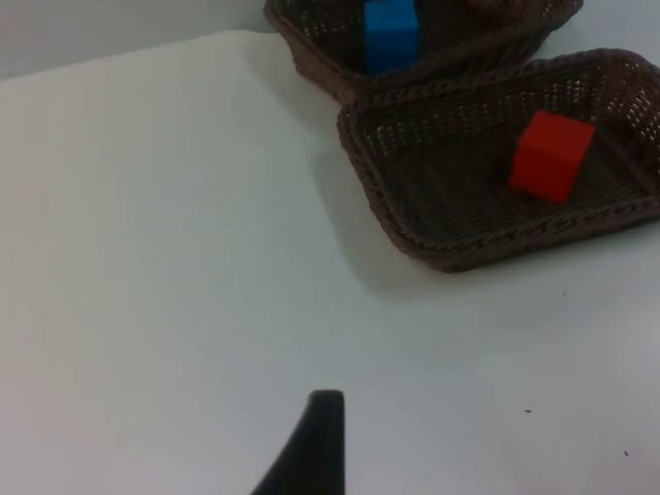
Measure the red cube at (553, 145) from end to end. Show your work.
True size ≈ 6.7 cm
Opposite edges: (537, 195), (563, 117)
Size in the image = sqrt((563 - 537)^2 + (195 - 117)^2) = 82 px
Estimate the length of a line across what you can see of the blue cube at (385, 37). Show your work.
True size ≈ 5.2 cm
Opposite edges: (365, 37), (419, 37)
Size in the image = 419 - 365 = 54 px
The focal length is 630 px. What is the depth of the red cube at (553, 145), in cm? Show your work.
Depth = focal length * true size / size in the image = 630 * 6.7 / 82 = 51.5 cm
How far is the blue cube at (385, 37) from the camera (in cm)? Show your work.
Depth = focal length * true size / size in the image = 630 * 5.2 / 54 = 60.7 cm
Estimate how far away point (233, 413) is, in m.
0.433
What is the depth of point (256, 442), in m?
0.419
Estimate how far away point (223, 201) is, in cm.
56.6
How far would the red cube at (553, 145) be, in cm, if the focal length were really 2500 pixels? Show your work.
Depth = focal length * true size / size in the image = 2500 * 6.7 / 82 = 204.3 cm
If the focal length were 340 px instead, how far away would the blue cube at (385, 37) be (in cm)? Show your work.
Depth = focal length * true size / size in the image = 340 * 5.2 / 54 = 32.7 cm
